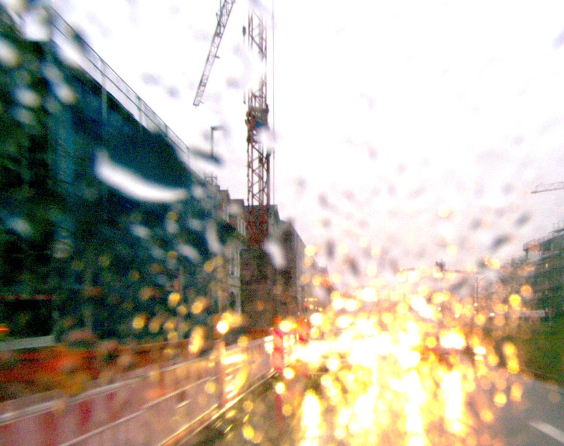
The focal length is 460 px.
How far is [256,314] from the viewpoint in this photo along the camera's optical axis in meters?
23.6

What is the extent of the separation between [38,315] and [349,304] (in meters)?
10.1

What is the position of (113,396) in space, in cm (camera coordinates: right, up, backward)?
(-190, -202, -530)

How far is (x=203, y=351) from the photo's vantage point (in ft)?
60.1

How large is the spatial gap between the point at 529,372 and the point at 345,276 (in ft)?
17.4

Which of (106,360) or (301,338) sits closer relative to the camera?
(106,360)

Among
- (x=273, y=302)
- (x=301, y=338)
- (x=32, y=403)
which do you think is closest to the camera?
(x=32, y=403)

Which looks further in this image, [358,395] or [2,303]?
[2,303]

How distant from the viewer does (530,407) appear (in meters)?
7.00

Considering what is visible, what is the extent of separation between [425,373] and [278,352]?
6.07 metres

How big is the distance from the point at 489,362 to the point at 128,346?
1414 centimetres

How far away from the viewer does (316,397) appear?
34.3 feet

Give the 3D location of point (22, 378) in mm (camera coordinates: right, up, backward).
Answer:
(-2962, -1847, -5569)

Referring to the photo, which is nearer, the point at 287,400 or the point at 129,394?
the point at 129,394

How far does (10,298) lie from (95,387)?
9161 mm

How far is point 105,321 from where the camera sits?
60.7 feet

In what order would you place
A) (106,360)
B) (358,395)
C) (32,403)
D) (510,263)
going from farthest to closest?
1. (510,263)
2. (358,395)
3. (106,360)
4. (32,403)

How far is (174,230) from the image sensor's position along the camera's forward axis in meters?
21.7

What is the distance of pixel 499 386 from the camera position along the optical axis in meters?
9.03

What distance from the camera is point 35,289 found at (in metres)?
13.1

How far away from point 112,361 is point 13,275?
972cm

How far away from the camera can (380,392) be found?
927 centimetres

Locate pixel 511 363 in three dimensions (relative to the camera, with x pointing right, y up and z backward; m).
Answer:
(6.90, -4.10, -12.28)
